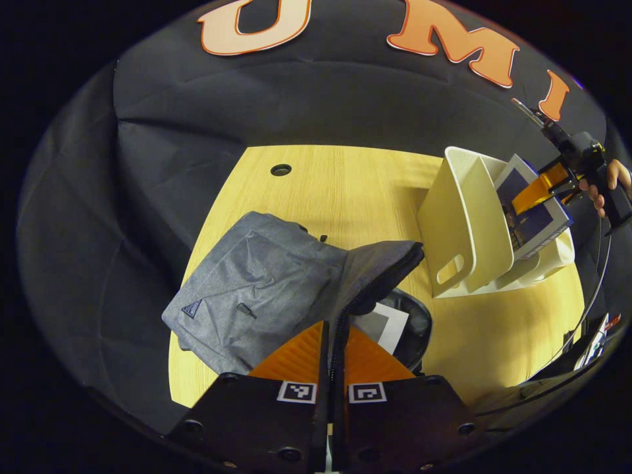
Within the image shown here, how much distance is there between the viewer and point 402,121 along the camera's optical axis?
46.9 centimetres

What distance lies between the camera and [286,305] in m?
0.307

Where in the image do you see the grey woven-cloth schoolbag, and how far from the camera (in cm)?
(257,289), 31.3 cm

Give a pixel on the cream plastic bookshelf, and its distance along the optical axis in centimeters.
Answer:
(469,230), 23.3 centimeters

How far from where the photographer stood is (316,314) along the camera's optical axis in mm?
298

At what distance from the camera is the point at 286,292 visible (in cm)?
31.6

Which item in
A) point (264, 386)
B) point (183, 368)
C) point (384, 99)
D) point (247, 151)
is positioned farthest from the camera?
point (247, 151)

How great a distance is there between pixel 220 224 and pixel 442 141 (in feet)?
2.225

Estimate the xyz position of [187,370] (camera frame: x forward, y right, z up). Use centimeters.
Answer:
(25.1, -23.8, -26.9)

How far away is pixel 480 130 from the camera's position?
0.400 meters

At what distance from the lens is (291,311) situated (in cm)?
30.2

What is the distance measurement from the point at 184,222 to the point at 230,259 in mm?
563

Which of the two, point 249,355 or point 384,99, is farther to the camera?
point 384,99

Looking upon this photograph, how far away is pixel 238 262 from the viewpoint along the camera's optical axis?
1.090 ft

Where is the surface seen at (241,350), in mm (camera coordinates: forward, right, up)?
(260, -115, -192)

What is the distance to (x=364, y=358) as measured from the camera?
0.296 feet

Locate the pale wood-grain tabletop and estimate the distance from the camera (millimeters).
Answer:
(337, 191), 478 millimeters

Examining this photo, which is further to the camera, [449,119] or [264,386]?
[449,119]

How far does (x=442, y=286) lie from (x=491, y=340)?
192mm

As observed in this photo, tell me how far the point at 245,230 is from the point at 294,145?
0.385m
